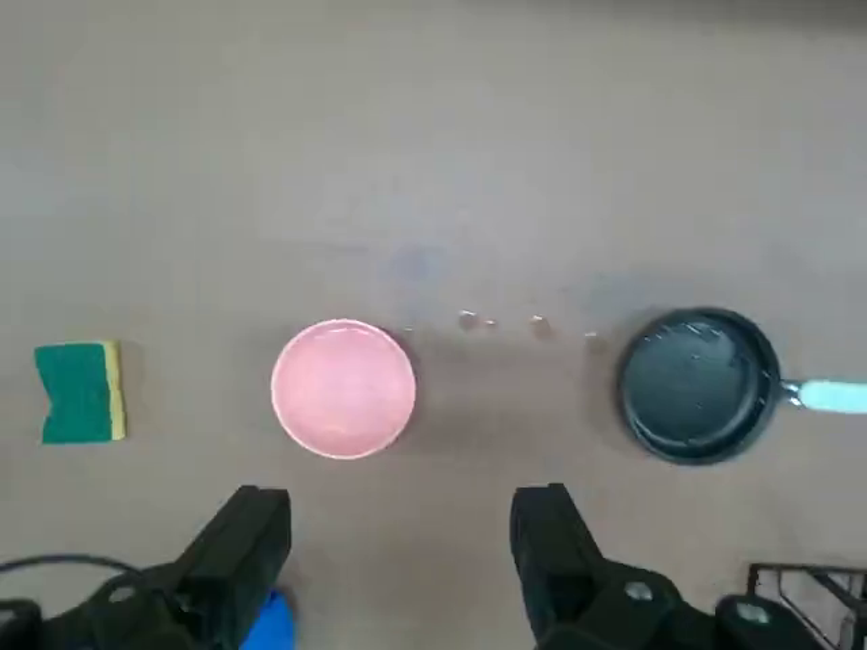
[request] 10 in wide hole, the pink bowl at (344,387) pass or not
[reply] yes
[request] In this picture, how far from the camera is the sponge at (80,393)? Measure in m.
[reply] roughly 0.533 m
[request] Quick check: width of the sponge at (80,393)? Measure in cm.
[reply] roughly 7.2 cm
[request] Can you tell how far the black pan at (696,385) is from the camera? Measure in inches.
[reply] roughly 21.7 in
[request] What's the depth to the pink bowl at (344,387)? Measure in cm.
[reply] roughly 53.2 cm
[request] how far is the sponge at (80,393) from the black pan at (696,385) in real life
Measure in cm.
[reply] roughly 64.1 cm
